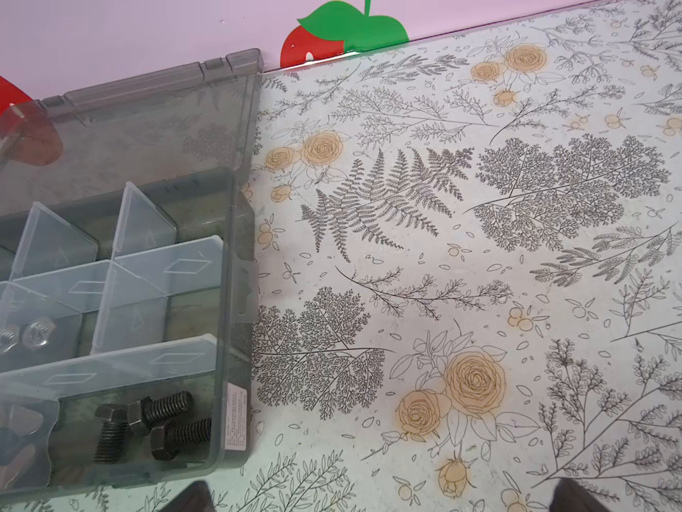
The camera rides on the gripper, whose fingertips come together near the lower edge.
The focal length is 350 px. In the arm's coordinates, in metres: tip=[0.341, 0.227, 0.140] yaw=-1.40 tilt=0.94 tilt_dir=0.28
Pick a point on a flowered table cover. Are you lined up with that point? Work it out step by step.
Flowered table cover: pixel (569, 208)
Where the gripper would land if lowered straight down: (410, 495)
Error right in the image ≈ 0.131 m
Error up in the image ≈ 0.182 m
Image right, in the arm's axes = (cos(yaw), sin(yaw)) = (cos(-1.40), sin(-1.40)) = (0.170, -0.985)
Image up, in the arm's axes = (-sin(yaw), cos(yaw)) = (0.985, 0.170)
Move = error right × image right + error up × image up = 0.131 × (0.170, -0.985) + 0.182 × (0.985, 0.170) = (0.202, -0.098) m
Target = tip + move = (0.341, 0.227) + (0.202, -0.098) = (0.543, 0.129) m
Length of the move = √(0.202² + (-0.098)²) = 0.225 m
Lined up (within 0.02 m)? 0.225 ≥ 0.02, so no
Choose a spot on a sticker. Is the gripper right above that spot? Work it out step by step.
Sticker: pixel (235, 437)
Where the gripper would land if lowered straight down: (410, 495)
Error right in the image ≈ -0.098 m
Error up in the image ≈ 0.028 m
Image right, in the arm's axes = (cos(yaw), sin(yaw)) = (cos(-1.40), sin(-1.40)) = (0.170, -0.985)
Image up, in the arm's axes = (-sin(yaw), cos(yaw)) = (0.985, 0.170)
Move = error right × image right + error up × image up = -0.098 × (0.170, -0.985) + 0.028 × (0.985, 0.170) = (0.011, 0.101) m
Target = tip + move = (0.341, 0.227) + (0.011, 0.101) = (0.352, 0.328) m
Length of the move = √(0.011² + 0.101²) = 0.102 m
Lined up (within 0.02 m)? 0.102 ≥ 0.02, so no
